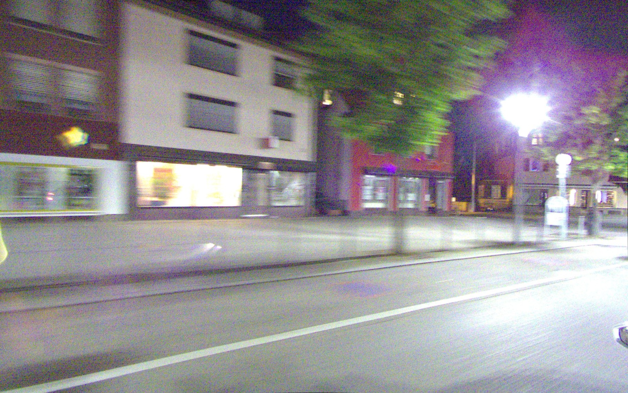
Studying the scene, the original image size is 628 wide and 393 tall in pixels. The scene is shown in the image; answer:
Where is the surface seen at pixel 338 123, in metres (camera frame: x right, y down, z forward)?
(0.58, -1.92, 8.52)

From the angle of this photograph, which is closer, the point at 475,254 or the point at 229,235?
the point at 475,254

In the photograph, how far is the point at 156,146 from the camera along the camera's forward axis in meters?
13.9

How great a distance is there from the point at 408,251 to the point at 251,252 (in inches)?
158

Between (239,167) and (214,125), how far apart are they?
7.55 feet

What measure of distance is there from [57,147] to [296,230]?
932 centimetres

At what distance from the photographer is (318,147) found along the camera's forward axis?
23.1 meters

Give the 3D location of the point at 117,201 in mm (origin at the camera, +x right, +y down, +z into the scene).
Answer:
(-8175, 111, 13218)

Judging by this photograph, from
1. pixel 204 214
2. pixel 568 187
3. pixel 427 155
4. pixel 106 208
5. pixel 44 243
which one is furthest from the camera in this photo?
pixel 568 187

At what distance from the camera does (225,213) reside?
1613 centimetres

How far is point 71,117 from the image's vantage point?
39.8 feet

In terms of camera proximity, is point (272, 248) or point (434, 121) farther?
point (272, 248)

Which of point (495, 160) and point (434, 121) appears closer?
point (434, 121)

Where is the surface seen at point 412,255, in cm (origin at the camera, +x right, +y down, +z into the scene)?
(234, 133, 786)

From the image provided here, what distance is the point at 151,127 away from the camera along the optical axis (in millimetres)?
13881

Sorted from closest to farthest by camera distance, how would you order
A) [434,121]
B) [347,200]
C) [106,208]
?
1. [434,121]
2. [106,208]
3. [347,200]

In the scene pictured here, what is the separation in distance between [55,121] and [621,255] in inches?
750

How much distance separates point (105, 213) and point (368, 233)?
10.5 metres

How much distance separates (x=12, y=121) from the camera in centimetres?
1116

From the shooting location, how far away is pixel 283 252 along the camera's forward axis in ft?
25.7

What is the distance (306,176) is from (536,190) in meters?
33.4

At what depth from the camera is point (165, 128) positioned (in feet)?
46.5

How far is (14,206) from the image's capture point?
37.6 ft
